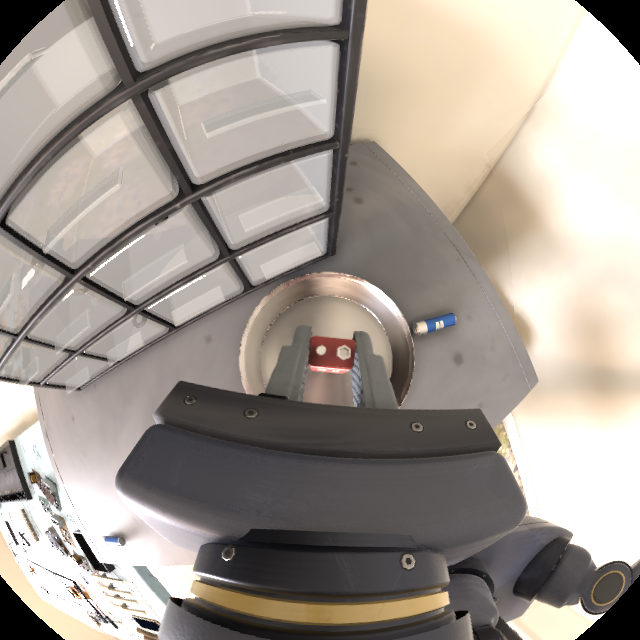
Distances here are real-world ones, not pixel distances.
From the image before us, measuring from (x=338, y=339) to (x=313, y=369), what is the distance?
0.04 m

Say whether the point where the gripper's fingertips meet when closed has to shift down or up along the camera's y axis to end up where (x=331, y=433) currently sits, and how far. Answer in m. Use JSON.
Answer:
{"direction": "down", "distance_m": 0.017}

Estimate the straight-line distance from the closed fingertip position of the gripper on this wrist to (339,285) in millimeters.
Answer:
83

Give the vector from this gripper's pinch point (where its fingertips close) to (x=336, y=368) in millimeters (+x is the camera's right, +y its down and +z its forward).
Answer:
(2, 13, -24)

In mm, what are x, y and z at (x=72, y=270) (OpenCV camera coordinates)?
(-159, -32, 99)

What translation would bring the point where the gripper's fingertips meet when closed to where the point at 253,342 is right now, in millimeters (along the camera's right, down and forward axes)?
(-68, 6, 54)

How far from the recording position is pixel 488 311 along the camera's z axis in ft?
0.84

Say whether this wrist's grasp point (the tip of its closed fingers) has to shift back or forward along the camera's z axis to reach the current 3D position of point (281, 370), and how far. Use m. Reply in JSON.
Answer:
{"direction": "back", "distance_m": 0.053}

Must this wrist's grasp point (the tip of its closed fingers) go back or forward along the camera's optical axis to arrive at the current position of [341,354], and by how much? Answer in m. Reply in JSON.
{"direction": "back", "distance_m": 0.025}

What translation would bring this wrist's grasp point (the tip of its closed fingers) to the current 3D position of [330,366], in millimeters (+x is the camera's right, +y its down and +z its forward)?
(-2, 12, -26)

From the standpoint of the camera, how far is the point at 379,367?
0.12 meters

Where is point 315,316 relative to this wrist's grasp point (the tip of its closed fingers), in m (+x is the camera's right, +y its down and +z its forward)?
(-0.012, -0.018, 0.076)

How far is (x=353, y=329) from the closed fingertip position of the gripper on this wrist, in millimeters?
78

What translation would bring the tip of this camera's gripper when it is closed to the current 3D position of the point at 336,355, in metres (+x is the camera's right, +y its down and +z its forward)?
(0.002, 0.006, -0.024)

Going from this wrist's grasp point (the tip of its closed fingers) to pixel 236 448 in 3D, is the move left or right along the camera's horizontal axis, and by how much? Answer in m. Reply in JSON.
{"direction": "left", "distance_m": 0.029}

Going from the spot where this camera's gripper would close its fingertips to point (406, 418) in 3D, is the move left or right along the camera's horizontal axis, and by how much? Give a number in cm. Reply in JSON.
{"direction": "right", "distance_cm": 2.0}

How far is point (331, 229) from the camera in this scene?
221mm

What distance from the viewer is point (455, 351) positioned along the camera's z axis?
0.799 feet

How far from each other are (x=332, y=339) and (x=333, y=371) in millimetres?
34

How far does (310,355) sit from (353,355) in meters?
0.03
